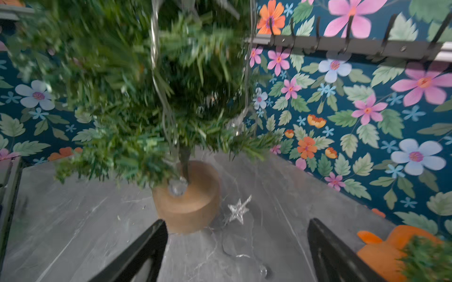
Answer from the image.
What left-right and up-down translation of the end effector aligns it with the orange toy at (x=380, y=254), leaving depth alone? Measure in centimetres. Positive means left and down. (-27.7, 23.2)
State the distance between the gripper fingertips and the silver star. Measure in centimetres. 36.6
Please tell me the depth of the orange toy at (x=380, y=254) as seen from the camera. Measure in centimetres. 29.9
